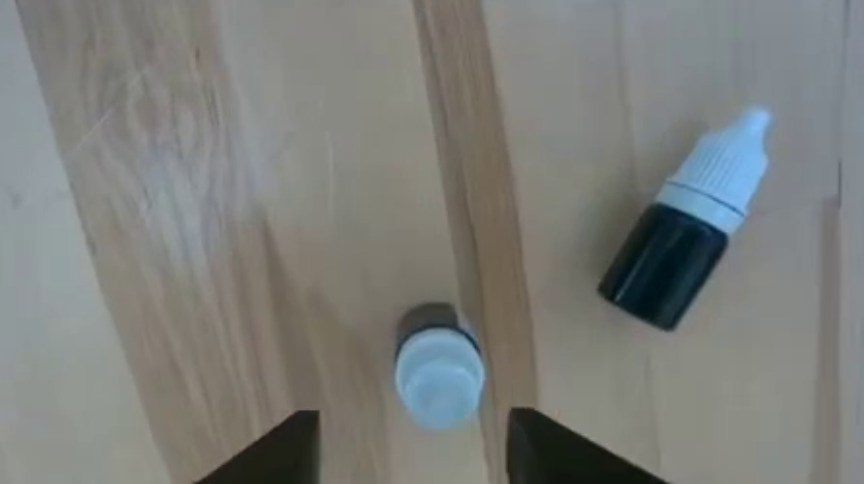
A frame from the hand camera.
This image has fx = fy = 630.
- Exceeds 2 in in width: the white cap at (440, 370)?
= No.
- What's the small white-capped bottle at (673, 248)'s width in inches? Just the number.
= 0.7
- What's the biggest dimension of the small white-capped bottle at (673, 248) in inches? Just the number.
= 2.0
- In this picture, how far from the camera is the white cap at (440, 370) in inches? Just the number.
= 4.9
